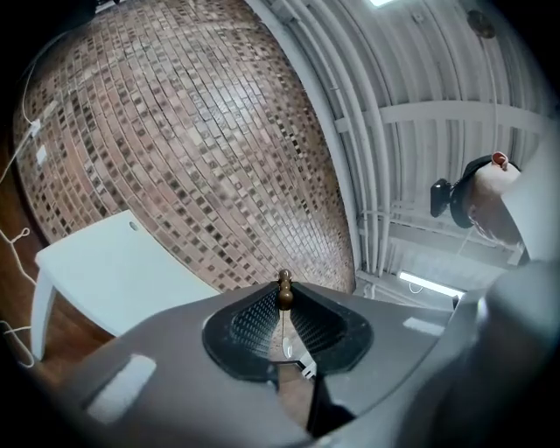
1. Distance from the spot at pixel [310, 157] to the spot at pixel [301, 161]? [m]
0.125
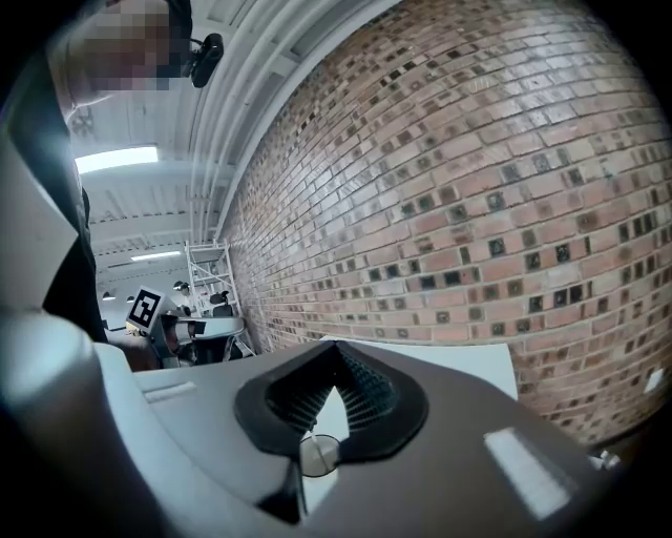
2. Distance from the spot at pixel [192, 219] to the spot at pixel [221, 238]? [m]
0.647
